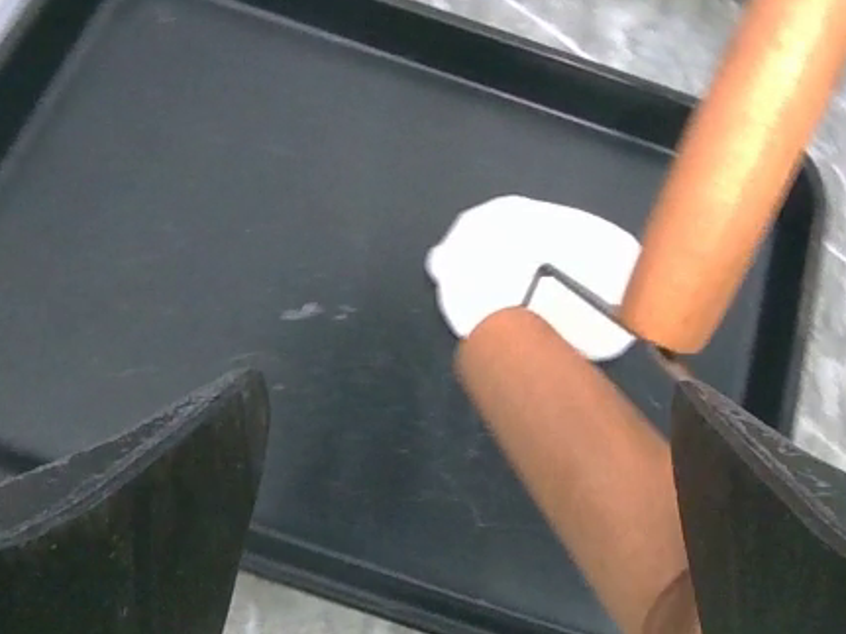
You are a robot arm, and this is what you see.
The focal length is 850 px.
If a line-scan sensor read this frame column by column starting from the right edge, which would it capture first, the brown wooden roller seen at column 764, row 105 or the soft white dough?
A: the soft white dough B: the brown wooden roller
B

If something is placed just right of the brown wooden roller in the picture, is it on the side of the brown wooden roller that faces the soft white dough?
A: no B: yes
A

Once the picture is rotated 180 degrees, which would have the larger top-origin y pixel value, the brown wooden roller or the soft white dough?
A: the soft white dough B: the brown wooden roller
B

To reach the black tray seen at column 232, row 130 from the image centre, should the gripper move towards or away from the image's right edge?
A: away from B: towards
A

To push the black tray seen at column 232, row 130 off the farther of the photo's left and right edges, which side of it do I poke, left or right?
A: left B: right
A

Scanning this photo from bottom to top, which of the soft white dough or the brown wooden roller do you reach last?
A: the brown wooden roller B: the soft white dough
A

